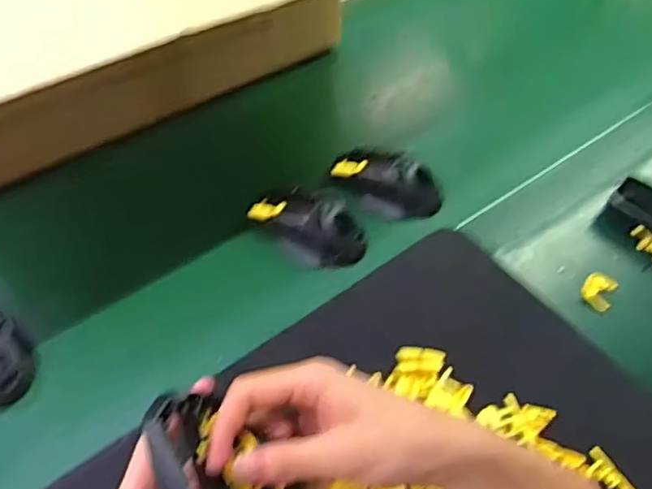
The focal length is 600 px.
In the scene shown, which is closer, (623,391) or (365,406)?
(365,406)

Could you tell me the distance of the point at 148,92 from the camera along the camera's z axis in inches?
26.45

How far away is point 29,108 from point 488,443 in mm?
531

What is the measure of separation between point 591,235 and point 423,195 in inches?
6.78

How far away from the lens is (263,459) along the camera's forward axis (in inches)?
12.86

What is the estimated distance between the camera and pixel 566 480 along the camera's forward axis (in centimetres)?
34.9

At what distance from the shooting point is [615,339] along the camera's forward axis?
1.675 feet

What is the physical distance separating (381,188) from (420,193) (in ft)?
0.130

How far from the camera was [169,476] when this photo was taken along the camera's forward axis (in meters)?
0.303

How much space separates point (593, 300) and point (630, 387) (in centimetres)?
8.2

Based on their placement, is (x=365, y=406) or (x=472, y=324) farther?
(x=472, y=324)

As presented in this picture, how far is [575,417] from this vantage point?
0.588 meters

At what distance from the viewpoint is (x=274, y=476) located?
1.070ft

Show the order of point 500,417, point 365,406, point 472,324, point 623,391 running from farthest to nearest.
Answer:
1. point 472,324
2. point 623,391
3. point 500,417
4. point 365,406

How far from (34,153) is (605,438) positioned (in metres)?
0.645

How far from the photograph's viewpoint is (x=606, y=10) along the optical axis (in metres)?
1.304

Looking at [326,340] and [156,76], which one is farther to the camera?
[326,340]

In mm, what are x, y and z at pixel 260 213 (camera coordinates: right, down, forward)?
(-61, -28, 567)

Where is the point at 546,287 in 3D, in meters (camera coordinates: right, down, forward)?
(0.205, 0.042, 0.544)

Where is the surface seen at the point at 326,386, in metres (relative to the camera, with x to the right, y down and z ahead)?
(0.000, 0.083, 0.343)

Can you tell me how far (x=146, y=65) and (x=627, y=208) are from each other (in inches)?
20.29

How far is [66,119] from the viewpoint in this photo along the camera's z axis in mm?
638

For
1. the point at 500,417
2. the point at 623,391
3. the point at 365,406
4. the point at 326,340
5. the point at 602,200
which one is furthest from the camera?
the point at 326,340
